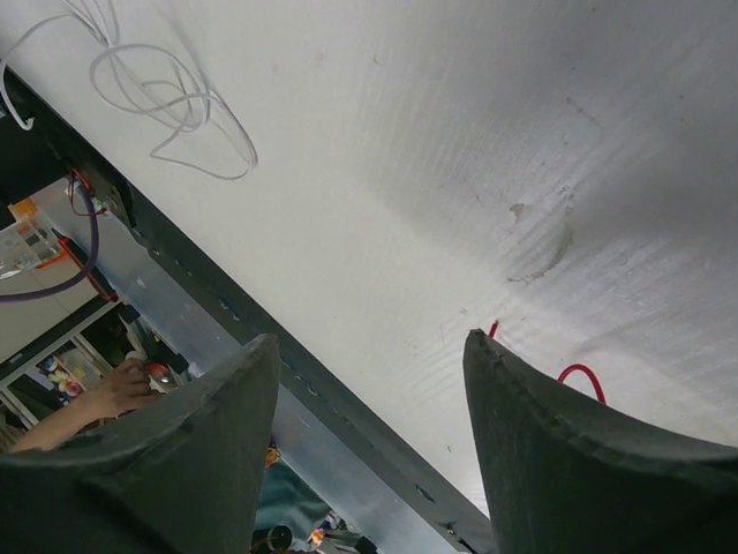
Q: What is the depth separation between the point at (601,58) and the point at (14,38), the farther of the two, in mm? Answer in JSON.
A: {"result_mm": 242}
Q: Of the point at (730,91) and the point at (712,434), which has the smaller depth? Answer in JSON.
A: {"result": "point at (730,91)"}
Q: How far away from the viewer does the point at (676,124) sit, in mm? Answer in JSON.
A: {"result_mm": 101}
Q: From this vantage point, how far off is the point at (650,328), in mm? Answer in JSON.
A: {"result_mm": 138}
